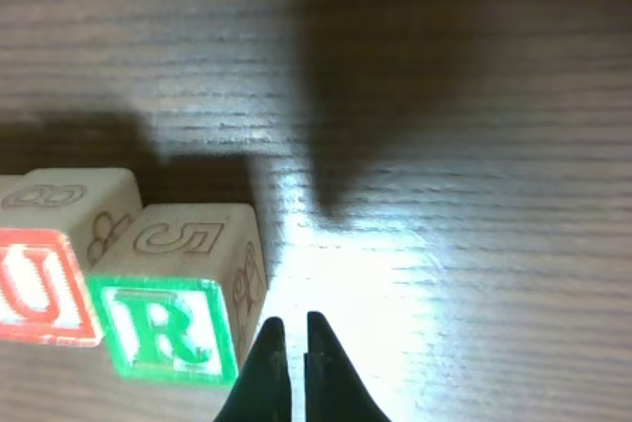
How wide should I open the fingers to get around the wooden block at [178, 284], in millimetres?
Around 41 millimetres across.

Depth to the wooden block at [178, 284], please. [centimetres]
Estimated at 9.0 centimetres.

